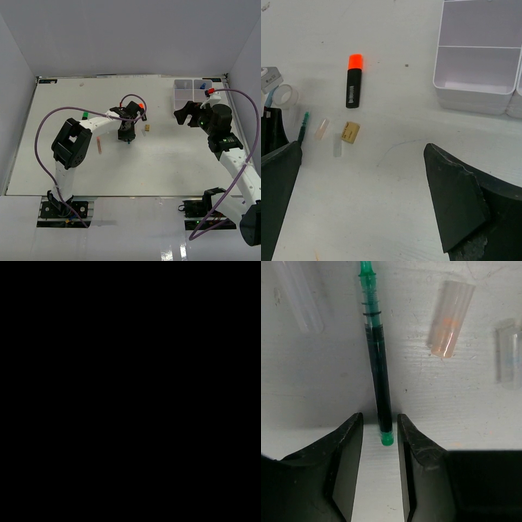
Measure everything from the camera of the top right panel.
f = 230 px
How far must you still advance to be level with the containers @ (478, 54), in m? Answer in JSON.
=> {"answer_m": 0.165}
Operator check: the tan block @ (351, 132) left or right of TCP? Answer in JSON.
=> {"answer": "left"}
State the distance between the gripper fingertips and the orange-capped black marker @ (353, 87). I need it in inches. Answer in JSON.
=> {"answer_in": 11.0}
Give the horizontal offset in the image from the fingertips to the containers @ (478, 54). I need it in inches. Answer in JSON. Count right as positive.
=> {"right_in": 5.4}
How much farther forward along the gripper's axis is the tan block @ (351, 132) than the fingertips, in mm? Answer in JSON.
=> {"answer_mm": 152}
